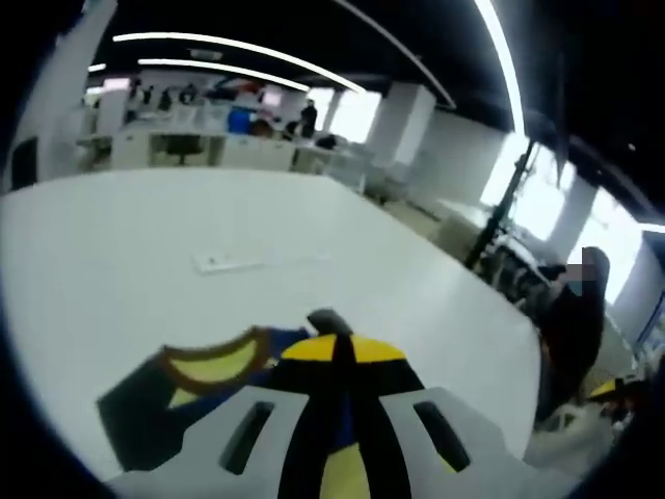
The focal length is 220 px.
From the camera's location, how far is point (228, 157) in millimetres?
1796

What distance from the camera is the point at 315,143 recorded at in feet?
8.804

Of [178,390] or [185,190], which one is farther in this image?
[185,190]

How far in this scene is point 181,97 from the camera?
319.1 cm

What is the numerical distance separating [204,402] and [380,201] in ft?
10.992

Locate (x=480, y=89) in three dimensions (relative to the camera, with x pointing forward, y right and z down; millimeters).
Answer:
(2556, 2422, -2669)

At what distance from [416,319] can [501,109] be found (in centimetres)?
477.4

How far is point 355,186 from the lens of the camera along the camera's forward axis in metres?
2.352

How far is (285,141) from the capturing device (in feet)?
6.888

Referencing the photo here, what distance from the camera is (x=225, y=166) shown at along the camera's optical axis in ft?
6.014

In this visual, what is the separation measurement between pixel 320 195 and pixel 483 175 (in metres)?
4.331

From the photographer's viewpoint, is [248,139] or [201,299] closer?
[201,299]

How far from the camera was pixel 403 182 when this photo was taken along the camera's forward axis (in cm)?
347.5

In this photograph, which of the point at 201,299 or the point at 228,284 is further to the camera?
the point at 228,284

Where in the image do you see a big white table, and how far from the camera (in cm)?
(260,270), 35.1 cm

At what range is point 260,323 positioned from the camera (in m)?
0.262

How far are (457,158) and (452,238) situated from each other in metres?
2.902

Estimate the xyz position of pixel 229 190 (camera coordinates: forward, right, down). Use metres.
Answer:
(0.586, -0.334, -0.158)

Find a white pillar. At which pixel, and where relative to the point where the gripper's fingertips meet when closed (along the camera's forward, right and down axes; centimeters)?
(400, 125), offset (348.6, 111.2, -226.2)
